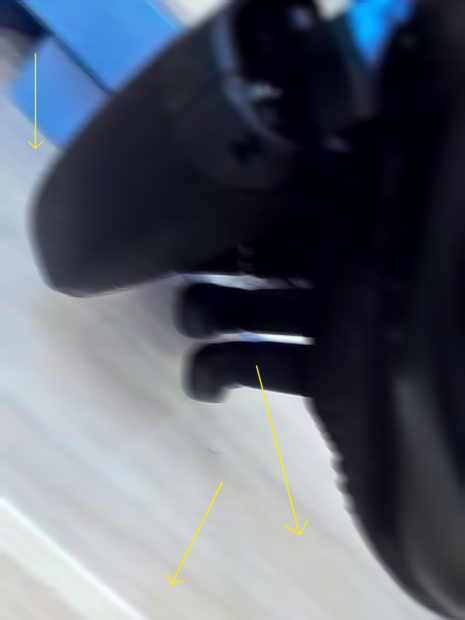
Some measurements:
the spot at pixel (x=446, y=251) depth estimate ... 1.7 inches.
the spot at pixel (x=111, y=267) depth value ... 2.9 inches.
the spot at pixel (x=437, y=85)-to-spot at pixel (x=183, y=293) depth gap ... 3.1 inches.
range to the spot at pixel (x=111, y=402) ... 4.3 inches.
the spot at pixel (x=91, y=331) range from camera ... 4.8 inches.
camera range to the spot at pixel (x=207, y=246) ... 2.6 inches.
